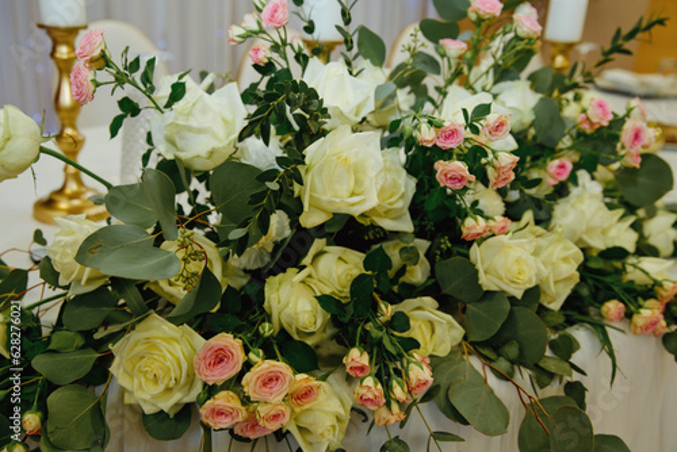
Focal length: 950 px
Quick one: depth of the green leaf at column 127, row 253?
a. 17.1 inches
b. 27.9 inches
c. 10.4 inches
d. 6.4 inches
b

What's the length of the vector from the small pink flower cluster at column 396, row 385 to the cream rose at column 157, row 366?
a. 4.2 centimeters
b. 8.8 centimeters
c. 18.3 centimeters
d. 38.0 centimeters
c

